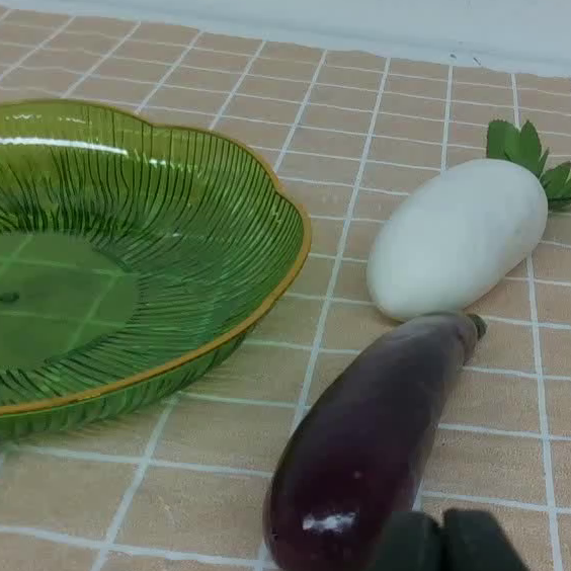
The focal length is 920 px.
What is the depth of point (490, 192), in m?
0.432
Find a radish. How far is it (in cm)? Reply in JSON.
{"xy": [459, 237], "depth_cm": 40.6}
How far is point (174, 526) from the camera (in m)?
0.307
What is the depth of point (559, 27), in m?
0.736
